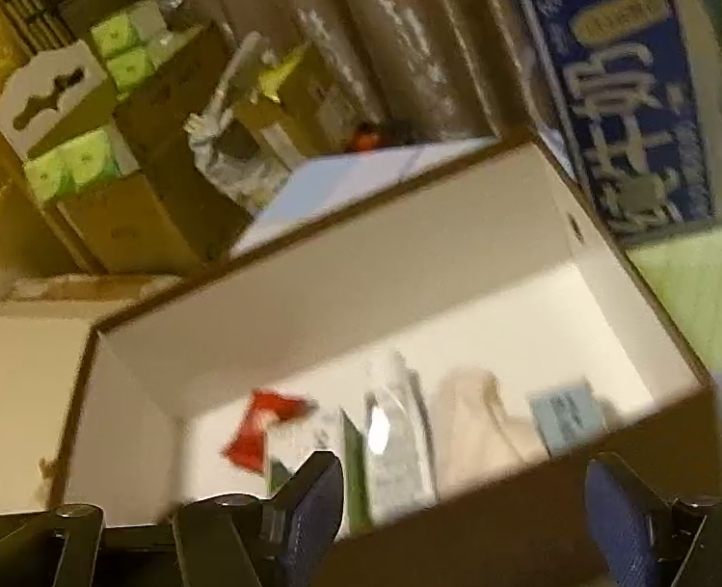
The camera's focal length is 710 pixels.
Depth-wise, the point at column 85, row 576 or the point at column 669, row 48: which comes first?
The point at column 85, row 576
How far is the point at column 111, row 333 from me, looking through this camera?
502mm
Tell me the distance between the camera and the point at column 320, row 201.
731mm
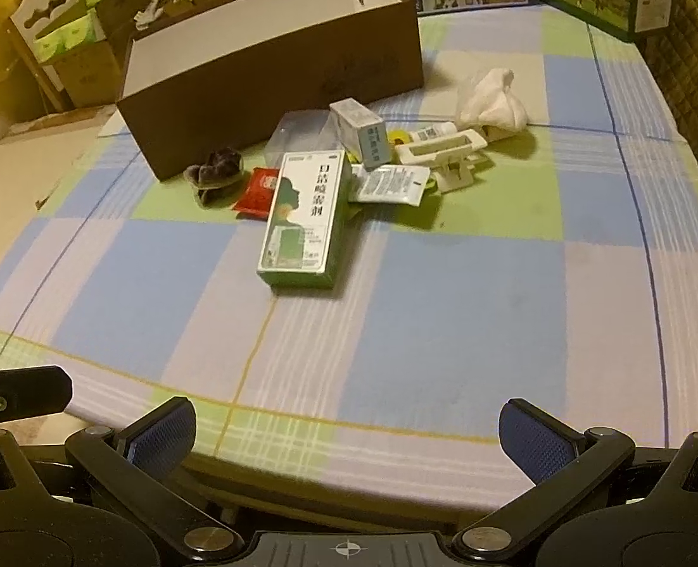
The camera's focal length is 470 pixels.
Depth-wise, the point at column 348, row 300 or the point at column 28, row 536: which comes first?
The point at column 28, row 536
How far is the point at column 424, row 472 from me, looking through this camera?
284mm
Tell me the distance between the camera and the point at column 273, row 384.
338mm
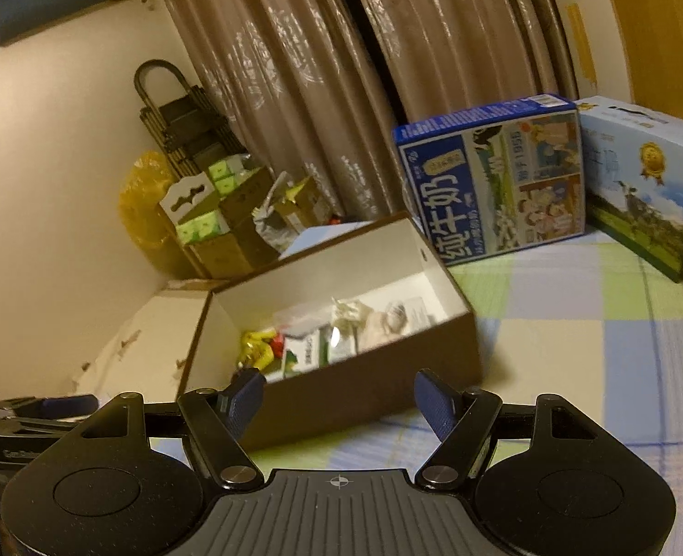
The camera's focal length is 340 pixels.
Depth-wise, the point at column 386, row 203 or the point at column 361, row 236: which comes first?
The point at column 361, row 236
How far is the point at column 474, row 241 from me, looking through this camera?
513mm
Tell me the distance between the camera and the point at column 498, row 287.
470mm
